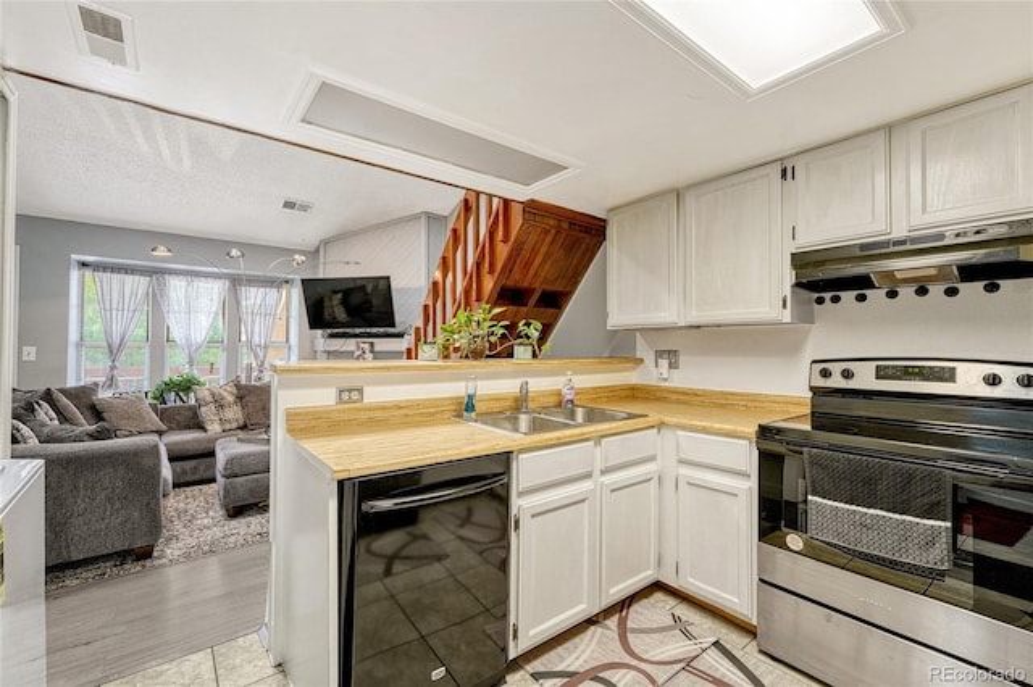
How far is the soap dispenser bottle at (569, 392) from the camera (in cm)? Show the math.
Opposite edges: (568, 372), (568, 408)
Physical span ~ 21.3 cm
Apparent span = 408 - 372 = 36 px
Focal length ~ 450 px
Distance from the camera = focal length * physical span / apparent span = 450 * 21.3 / 36 = 266.2 cm
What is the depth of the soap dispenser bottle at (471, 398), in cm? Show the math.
Opposite edges: (472, 377), (468, 419)
Physical span ~ 21.1 cm
Apparent span = sqrt((472 - 468)**2 + (419 - 377)**2) = 42 px
Distance from the camera = focal length * physical span / apparent span = 450 * 21.1 / 42 = 226.1 cm
